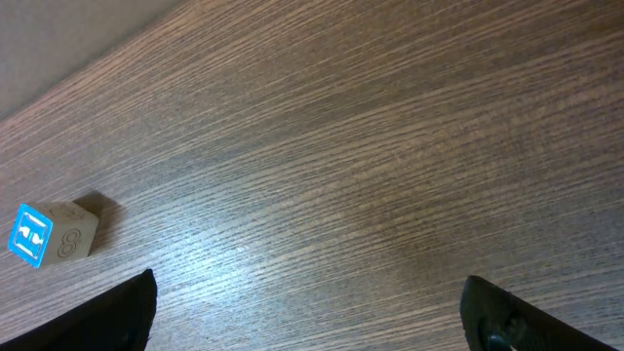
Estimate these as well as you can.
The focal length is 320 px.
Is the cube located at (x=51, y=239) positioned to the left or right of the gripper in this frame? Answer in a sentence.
To reach the cube located at (x=51, y=239), the hand has to go left.
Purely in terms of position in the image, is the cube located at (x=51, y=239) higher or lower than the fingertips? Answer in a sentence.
In the image, the cube located at (x=51, y=239) appears higher than the fingertips.
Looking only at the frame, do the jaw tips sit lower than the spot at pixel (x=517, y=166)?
Yes.
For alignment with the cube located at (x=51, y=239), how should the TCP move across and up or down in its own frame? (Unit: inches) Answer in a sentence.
Aligning the claw with the cube located at (x=51, y=239) in the end effector's frame takes 5.7 inches left and 1.4 inches down.
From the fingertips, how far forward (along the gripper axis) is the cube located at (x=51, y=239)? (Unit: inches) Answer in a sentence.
To be level with the cube located at (x=51, y=239), the gripper must still advance 2.9 inches.
